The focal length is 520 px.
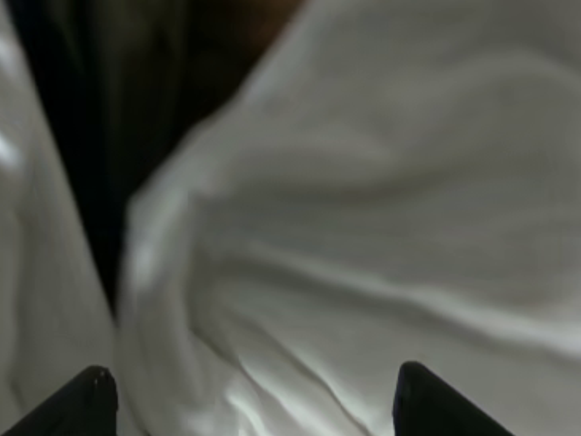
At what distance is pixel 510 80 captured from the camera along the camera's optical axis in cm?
14.4

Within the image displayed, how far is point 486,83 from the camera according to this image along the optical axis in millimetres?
144

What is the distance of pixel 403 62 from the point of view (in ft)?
0.471

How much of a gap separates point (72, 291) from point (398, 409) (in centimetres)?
6.3

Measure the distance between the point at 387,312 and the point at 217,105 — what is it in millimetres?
84

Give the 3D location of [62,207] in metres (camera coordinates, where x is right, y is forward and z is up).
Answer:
(-0.041, 0.089, 0.002)

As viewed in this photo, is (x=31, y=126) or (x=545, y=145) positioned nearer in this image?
(x=31, y=126)

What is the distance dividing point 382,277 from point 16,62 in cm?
10.8

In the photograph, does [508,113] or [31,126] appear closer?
[31,126]

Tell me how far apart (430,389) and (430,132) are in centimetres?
8.0

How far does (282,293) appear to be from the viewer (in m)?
0.151

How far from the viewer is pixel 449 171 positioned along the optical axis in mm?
145

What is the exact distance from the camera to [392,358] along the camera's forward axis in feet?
0.504

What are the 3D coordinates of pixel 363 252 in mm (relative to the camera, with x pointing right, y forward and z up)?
(20, 149, -10)

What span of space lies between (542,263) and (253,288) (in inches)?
3.15

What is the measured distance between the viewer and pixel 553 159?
14.6 centimetres

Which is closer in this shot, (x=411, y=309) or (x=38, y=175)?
(x=38, y=175)

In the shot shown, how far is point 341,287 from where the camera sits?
0.491 ft

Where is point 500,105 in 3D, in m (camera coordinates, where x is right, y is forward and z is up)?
(0.056, 0.144, 0.030)

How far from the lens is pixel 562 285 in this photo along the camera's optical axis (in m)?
0.149
